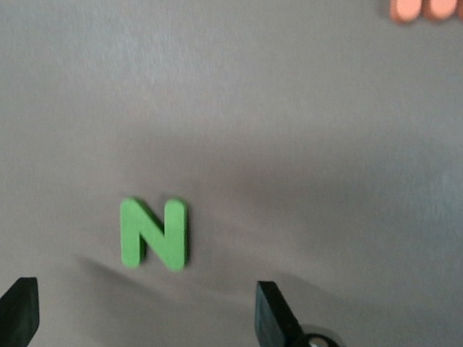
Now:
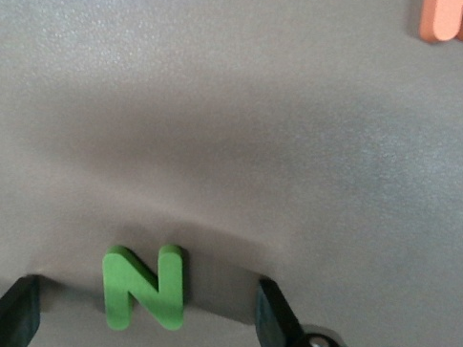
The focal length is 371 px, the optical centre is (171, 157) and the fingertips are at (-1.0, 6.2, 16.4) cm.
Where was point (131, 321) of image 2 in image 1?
[141, 259]
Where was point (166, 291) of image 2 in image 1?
[171, 235]
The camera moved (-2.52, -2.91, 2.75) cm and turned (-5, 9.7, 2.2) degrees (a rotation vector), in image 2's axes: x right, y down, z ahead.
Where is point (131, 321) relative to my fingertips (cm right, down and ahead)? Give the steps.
Match in image 1: (141, 259)
Lens distortion: small
Corrected for the turn = (141, 259) rotated by (5, -9.7, -2.2) degrees = (81, 229)
Parallax in y = 229 - 321 = -92 px
Pixels from centre = 229 - 157 = 72 px
Depth = (focal length × move down - pixels from centre × move ahead) / parallax = (371 × (-2.91) - 72 × 2.75) / (-92) = (-1079.61 - 198) / (-92) = -1277.61 / (-92) = 13.9 cm
Right of the camera = (x - centre x) × depth / focal length = (131 - 171) × 13.9 / 371 = -1.5 cm
Down from the camera = (y - centre y) × depth / focal length = (321 - 157) × 13.9 / 371 = 6.1 cm
Offset = (right, down, depth) - fingertips = (-1.5, 6.1, 13.9) - (-1.0, 6.2, 16.4) = (-0.5, -0.1, -2.5) cm
Would the fingertips close on that exact spot? maybe
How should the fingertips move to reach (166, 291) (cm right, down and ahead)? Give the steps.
Match in image 1: (171, 235)
Lens distortion: small
Corrected for the turn = (171, 235) rotated by (5, -9.7, -2.2) degrees = (110, 204)
Parallax in y = 204 - 291 = -87 px
Pixels from centre = 204 - 157 = 47 px
Depth = (focal length × move down - pixels from centre × move ahead) / parallax = (371 × (-2.91) - 47 × 2.75) / (-87) = (-1079.61 - 129.25) / (-87) = -1208.86 / (-87) = 13.9 cm
Right of the camera = (x - centre x) × depth / focal length = (166 - 171) × 13.9 / 371 = -0.2 cm
Down from the camera = (y - centre y) × depth / focal length = (291 - 157) × 13.9 / 371 = 5.0 cm
Offset = (right, down, depth) - fingertips = (-0.2, 5.0, 13.9) - (-1.0, 6.2, 16.4) = (0.8, -1.2, -2.5) cm
Would the fingertips close on that exact spot? maybe
